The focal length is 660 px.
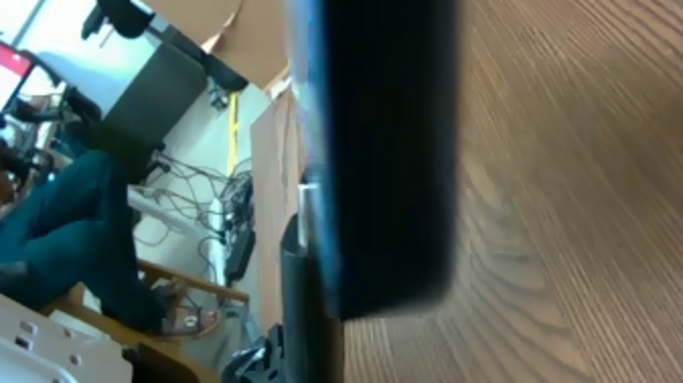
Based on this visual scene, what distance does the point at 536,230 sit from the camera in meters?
0.421

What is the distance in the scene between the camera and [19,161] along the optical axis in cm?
219.5

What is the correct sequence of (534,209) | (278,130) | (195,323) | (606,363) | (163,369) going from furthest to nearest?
(195,323), (278,130), (534,209), (163,369), (606,363)

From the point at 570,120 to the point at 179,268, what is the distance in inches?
109.76

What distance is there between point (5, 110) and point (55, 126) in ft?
0.603

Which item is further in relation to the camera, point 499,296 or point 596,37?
point 596,37

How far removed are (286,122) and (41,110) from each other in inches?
73.72

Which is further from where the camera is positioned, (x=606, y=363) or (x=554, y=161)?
(x=554, y=161)

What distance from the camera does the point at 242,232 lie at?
2.767 meters

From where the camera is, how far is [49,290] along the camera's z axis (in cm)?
164.0

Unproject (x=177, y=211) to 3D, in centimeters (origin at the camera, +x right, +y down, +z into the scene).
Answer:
(-83.0, 10.5, 331.3)

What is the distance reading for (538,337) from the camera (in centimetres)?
37.7

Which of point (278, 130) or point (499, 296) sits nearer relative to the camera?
point (499, 296)

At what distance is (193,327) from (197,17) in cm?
151.2

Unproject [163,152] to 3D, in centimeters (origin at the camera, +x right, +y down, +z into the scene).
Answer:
(-107.1, -22.7, 395.0)

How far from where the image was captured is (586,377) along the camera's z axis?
0.341 m

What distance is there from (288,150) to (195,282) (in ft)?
5.462

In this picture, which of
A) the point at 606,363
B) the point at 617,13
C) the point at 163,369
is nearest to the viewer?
the point at 606,363

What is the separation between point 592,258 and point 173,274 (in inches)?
81.92

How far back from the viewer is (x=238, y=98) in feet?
12.511

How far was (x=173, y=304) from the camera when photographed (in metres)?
2.173

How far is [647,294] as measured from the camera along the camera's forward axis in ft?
1.112

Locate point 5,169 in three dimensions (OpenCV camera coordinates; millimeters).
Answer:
(-1126, -73, 2185)
